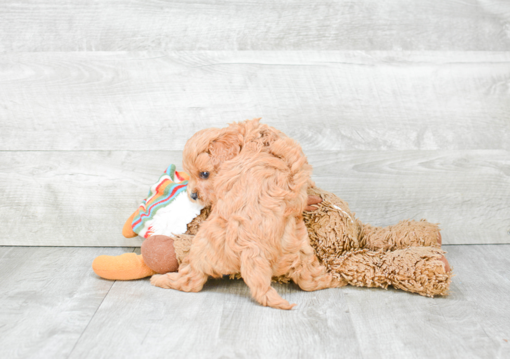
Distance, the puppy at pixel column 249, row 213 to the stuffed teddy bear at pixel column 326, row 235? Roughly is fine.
116 mm.
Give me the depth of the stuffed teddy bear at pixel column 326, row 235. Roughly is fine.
765 mm.
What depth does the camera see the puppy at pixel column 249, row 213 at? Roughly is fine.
704 mm.
